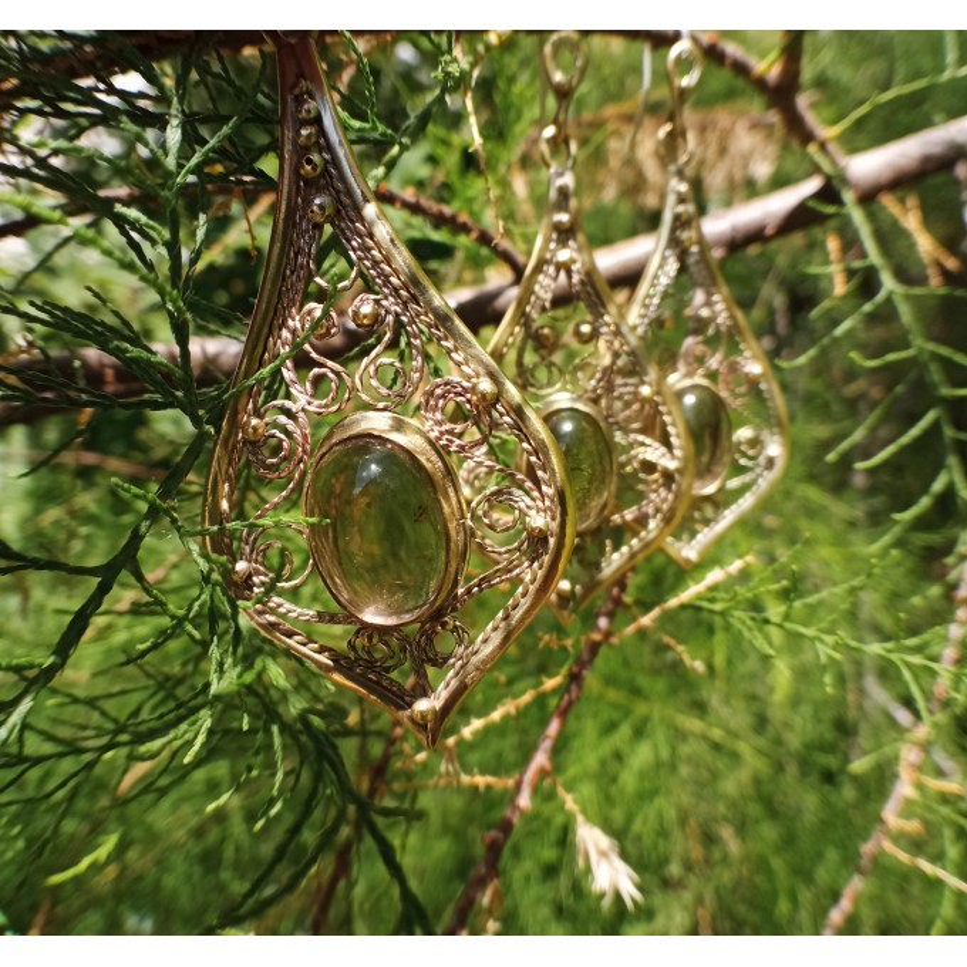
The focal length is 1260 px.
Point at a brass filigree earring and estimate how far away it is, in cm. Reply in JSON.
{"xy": [376, 450], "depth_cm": 8.9}
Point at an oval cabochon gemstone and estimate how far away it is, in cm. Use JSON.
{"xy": [381, 529], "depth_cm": 8.9}
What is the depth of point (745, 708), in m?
0.158
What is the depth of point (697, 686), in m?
0.158
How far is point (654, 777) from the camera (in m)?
0.148
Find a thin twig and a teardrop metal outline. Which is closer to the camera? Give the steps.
Thin twig: at (535, 762), depth ≈ 12.4 cm
Teardrop metal outline: at (444, 330), depth ≈ 8.9 cm
Depths: 8.9 < 12.4
Answer: teardrop metal outline
